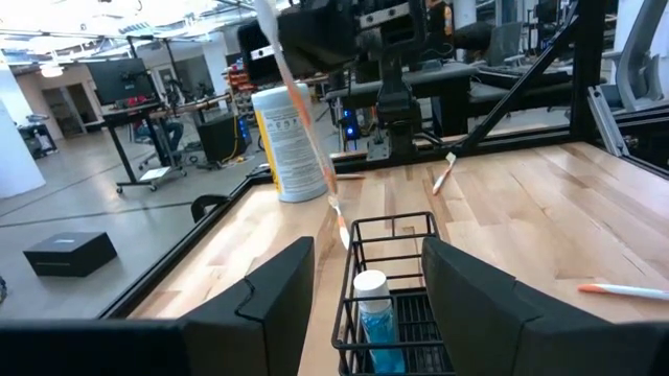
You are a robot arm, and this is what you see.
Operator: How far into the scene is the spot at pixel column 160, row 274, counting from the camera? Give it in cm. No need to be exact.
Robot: 48 centimetres
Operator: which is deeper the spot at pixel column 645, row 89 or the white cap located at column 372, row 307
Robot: the spot at pixel column 645, row 89
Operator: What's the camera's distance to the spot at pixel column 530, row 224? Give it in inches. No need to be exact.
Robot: 17 inches
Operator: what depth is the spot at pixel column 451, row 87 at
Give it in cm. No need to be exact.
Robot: 91 centimetres
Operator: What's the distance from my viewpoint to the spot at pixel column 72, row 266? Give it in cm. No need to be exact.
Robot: 222 centimetres
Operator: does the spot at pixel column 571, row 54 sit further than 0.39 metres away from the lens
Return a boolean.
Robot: true
